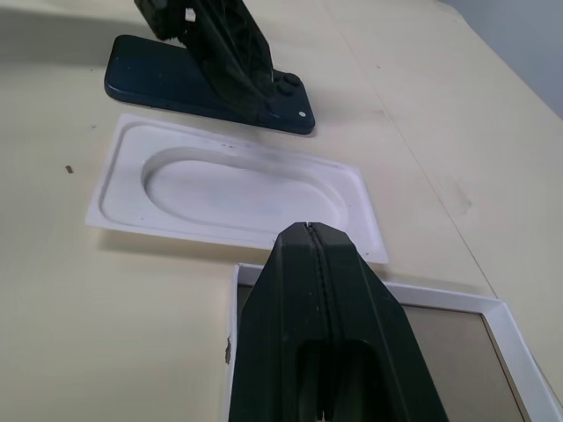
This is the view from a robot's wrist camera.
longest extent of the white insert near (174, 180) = 17.7 centimeters
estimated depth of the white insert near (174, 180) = 21.6 centimeters
